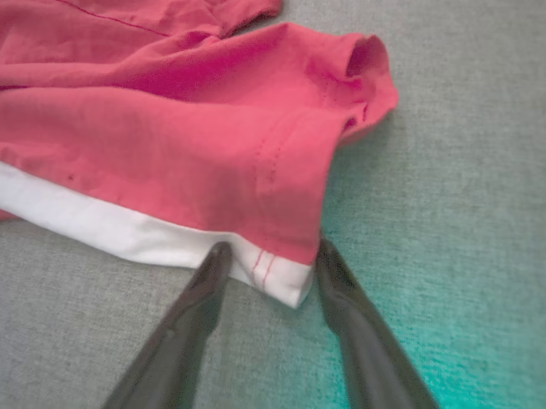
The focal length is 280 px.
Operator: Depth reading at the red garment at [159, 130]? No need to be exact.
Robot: 10 cm
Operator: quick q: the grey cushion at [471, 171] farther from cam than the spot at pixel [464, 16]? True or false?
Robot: false
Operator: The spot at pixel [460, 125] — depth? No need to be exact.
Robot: 11 cm
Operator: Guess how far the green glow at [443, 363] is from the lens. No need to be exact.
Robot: 8 cm
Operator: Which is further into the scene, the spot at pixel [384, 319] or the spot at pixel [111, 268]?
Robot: the spot at pixel [111, 268]
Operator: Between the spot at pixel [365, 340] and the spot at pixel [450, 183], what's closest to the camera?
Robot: the spot at pixel [365, 340]
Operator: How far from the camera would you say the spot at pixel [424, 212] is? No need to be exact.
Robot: 10 cm
